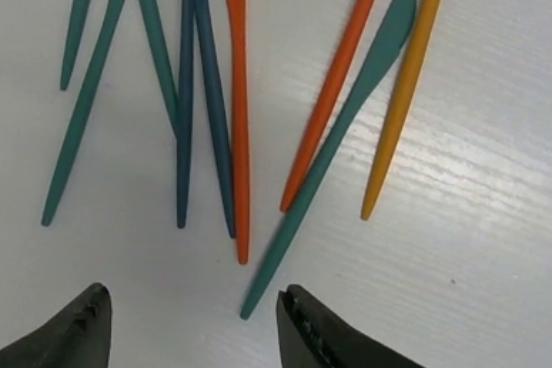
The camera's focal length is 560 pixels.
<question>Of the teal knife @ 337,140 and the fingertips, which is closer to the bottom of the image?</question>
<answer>The fingertips.</answer>
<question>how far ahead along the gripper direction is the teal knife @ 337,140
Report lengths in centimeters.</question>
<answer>12.6 cm.</answer>
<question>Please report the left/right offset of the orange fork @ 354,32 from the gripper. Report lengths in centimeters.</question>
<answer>Right by 7.6 cm.</answer>
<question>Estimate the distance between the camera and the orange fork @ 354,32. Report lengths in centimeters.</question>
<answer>26.6 cm.</answer>
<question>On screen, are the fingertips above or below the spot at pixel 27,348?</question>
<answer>Above.</answer>
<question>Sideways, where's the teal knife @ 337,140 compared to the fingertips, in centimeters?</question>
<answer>Right by 7.0 cm.</answer>
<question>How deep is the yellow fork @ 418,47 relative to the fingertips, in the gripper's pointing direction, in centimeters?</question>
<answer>14.8 cm.</answer>
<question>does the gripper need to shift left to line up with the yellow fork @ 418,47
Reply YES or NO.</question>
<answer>NO.</answer>
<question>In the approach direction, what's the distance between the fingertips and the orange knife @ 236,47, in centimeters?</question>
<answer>16.2 cm.</answer>
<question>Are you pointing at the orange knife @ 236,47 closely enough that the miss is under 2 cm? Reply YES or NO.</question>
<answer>NO.</answer>
